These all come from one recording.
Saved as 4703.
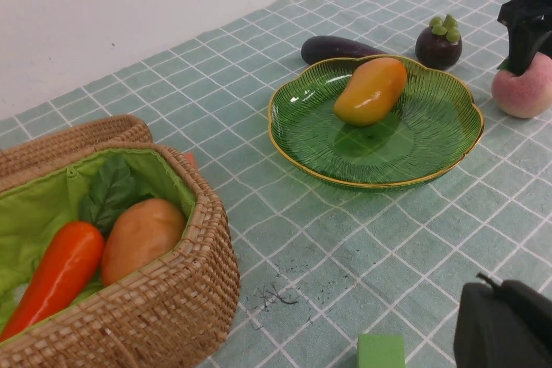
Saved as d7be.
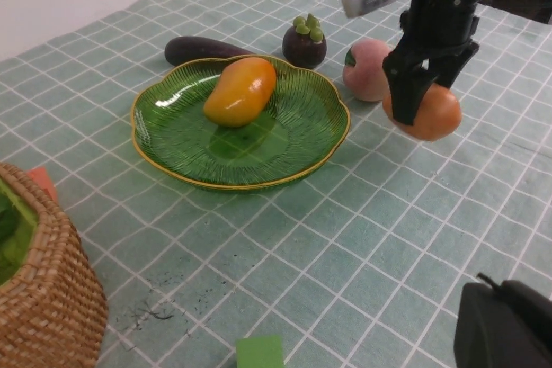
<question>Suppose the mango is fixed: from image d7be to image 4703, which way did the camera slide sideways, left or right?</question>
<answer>left</answer>
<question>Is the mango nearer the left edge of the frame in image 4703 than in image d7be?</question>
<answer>no</answer>
